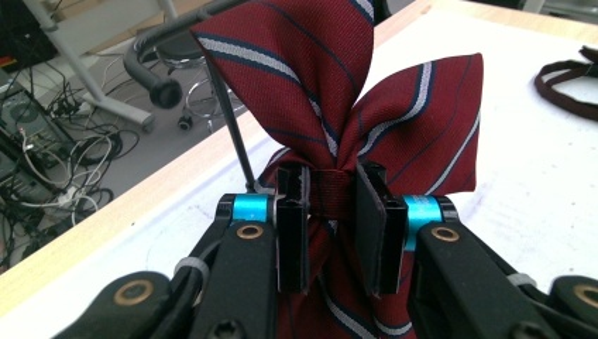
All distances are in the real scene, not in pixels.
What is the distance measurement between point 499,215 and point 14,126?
1616mm

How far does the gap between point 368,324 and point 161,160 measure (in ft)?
4.58

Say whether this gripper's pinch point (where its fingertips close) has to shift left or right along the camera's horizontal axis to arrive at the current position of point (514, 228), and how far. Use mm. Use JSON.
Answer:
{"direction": "right", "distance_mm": 179}

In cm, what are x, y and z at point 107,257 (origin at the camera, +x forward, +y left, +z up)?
(29.2, 18.4, -8.5)

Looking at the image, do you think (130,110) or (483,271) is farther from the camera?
(130,110)

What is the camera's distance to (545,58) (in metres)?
0.42

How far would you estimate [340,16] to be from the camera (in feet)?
0.26

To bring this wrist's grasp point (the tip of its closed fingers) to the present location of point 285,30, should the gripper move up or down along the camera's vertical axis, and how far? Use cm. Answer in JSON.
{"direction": "up", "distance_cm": 4.4}

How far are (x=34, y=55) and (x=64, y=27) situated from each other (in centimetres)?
107.1

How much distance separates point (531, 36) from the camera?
46.4 centimetres

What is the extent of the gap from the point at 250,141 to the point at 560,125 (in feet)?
1.16

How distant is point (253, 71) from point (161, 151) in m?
1.43

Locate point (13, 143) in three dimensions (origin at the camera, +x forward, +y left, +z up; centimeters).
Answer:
(116.5, 109.6, 10.0)

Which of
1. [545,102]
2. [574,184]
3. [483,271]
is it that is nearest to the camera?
[483,271]

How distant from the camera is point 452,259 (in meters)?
0.06

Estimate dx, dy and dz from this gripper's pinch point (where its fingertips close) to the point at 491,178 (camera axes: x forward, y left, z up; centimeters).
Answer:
(19.0, -18.2, -0.2)

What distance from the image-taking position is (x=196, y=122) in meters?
1.48

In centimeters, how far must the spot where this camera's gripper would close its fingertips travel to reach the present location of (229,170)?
25.4

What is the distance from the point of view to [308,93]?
0.09 meters

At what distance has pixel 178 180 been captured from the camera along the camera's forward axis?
0.37m

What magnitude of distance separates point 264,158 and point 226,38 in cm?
27.8

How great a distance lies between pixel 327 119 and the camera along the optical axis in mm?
88

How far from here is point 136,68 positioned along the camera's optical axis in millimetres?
132

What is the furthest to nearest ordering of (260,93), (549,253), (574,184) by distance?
(574,184) > (549,253) > (260,93)

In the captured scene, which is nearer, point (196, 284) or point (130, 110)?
point (196, 284)

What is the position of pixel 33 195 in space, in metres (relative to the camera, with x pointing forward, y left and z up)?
(1.169, 1.025, -0.100)
